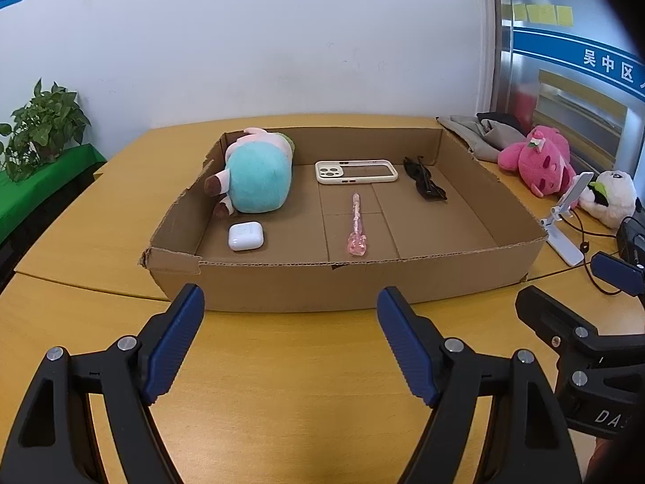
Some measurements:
What's the as-the-crow-flies distance from the white earbud case at pixel (x=244, y=237) to the shallow cardboard tray at pixel (x=377, y=281) (cm)? approximately 16.7 cm
which of the cream phone case at pixel (x=355, y=171) and the teal plush toy at pixel (x=259, y=181) does the camera see from farther away the cream phone case
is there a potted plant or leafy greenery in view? Yes, on the left
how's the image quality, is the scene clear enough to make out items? It's evenly lit and reasonably sharp, so the items are easy to make out.
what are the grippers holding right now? Nothing
